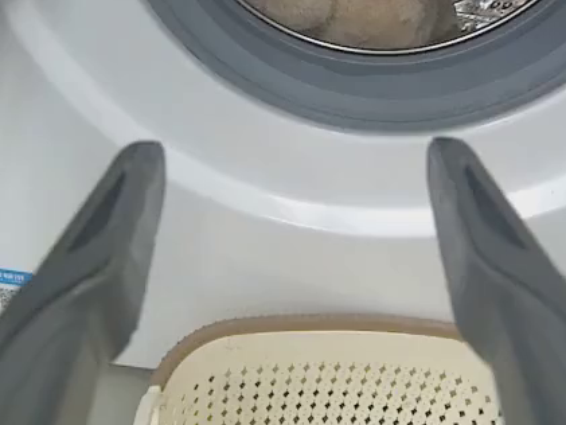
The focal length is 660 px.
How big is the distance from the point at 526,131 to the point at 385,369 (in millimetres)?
233

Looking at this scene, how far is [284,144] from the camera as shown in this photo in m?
0.456

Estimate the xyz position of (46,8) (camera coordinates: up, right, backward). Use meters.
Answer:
(0.125, -0.147, -0.399)

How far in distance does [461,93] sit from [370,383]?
0.268m

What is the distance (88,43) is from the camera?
41.4 cm

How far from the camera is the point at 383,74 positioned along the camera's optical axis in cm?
45.9

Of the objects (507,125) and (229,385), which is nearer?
(507,125)

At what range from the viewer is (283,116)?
1.448 feet

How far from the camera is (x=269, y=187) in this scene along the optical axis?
1.571 feet

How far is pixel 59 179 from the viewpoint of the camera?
468 millimetres

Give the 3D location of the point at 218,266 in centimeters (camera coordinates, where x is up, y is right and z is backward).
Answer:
(-4.0, -5.1, -51.5)

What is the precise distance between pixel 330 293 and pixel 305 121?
0.151 m

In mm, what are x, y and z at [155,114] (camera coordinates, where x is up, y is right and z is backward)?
(67, -88, -448)

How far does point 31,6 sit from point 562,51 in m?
0.328

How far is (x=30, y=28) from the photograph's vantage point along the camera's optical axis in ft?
1.306

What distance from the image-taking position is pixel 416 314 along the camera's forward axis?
53.5 cm

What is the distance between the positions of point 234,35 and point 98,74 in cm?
9.3

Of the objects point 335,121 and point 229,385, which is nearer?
point 335,121

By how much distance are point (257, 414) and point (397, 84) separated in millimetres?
303

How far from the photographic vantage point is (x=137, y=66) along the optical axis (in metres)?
0.424
